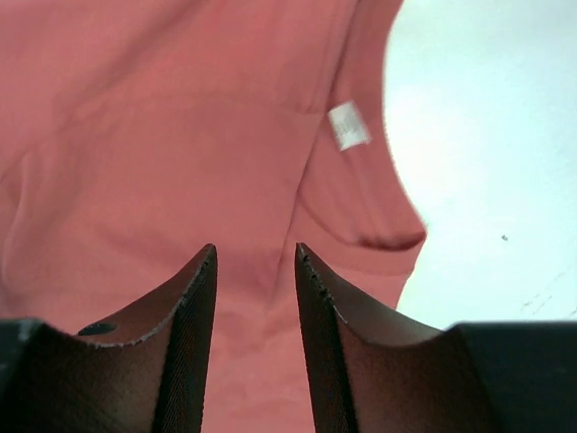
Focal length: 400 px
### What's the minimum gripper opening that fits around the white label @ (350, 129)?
18 millimetres.

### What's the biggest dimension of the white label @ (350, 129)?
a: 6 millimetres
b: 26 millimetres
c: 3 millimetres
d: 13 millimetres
b: 26 millimetres

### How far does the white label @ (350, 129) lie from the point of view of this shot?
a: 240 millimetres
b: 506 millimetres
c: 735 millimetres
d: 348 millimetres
a: 240 millimetres

